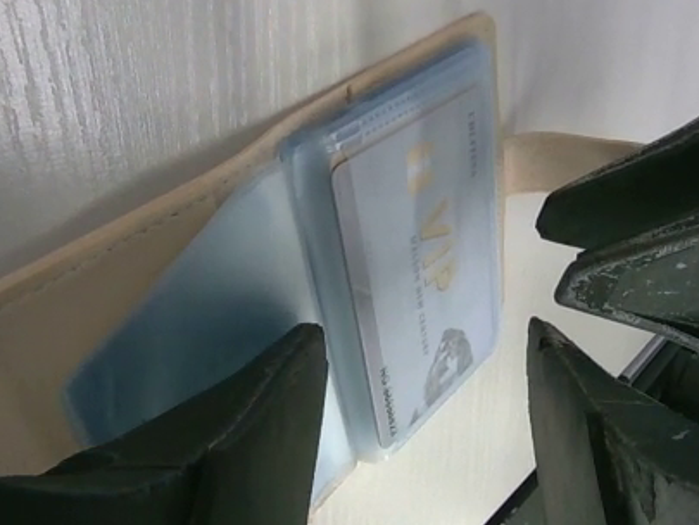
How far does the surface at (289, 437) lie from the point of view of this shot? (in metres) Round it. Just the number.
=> 0.11
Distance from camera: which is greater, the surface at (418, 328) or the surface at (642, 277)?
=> surface at (418, 328)
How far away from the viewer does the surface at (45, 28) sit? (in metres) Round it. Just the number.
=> 0.10
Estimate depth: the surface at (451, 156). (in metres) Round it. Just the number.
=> 0.17
